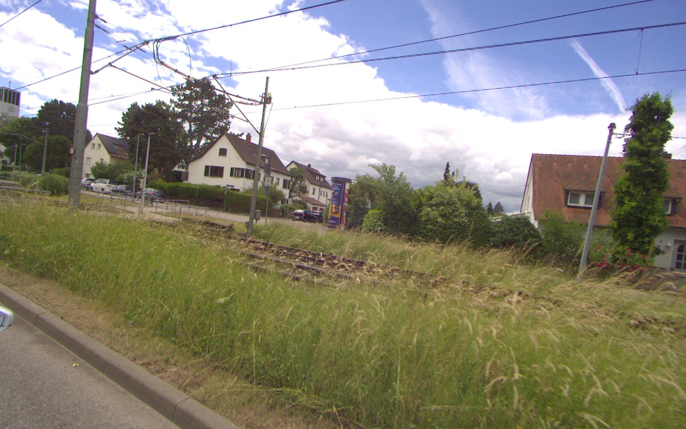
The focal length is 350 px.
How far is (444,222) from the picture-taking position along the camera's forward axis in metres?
20.5

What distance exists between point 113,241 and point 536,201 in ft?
89.4

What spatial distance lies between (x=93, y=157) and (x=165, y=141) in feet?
55.7

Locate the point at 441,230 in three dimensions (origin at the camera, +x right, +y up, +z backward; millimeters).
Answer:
(5677, -334, -20656)

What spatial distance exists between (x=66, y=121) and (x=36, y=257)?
90923 millimetres

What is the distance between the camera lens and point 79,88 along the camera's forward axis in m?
11.9

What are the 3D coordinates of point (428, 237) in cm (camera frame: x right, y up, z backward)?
(503, -79, -2105)

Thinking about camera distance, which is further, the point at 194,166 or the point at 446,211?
the point at 194,166

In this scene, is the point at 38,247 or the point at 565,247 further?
the point at 565,247

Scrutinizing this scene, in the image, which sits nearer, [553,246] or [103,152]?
[553,246]

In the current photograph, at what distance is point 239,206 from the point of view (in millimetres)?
39483

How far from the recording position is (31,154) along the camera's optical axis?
207 feet

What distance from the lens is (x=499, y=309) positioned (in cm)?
829

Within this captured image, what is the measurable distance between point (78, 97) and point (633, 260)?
23.3m

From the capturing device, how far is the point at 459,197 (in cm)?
2094

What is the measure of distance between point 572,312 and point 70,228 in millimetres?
6454

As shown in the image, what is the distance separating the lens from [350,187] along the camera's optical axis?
97.8ft

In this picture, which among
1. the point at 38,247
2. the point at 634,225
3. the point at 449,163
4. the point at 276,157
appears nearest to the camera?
the point at 38,247

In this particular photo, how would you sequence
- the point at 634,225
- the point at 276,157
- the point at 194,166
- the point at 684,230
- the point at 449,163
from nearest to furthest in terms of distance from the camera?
the point at 634,225 → the point at 684,230 → the point at 194,166 → the point at 276,157 → the point at 449,163

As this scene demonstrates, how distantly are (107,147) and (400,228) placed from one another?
2577 inches

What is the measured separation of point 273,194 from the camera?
1741 inches

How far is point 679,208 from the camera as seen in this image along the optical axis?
924 inches

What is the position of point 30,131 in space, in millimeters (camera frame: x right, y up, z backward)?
(-63466, 18044, -71318)
